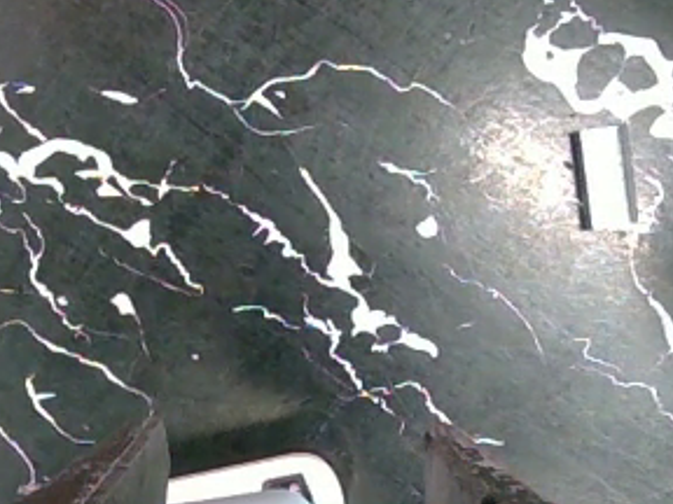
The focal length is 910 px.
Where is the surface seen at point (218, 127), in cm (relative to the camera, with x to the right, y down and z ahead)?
(-3.4, -3.5, 26.1)

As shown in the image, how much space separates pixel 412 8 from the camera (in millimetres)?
257

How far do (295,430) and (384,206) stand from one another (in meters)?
0.069

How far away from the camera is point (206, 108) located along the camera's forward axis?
10.30 inches

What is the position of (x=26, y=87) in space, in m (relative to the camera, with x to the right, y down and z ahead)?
(-0.090, -0.047, 0.264)

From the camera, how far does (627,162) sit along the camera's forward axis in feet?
0.834

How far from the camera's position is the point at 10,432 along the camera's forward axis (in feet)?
0.877

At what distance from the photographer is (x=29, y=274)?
0.266 meters

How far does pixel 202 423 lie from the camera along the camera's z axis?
0.264m

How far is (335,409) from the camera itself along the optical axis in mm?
261

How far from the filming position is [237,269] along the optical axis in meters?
0.262

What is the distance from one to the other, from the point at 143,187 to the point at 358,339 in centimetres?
7.6

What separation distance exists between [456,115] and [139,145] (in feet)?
0.297

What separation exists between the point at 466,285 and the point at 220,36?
3.88 inches

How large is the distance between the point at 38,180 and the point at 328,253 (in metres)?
0.087

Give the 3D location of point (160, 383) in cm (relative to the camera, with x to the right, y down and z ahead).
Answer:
(-5.2, 3.9, 26.4)

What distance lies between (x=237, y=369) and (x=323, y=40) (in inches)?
3.79

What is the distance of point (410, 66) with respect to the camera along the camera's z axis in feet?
0.846
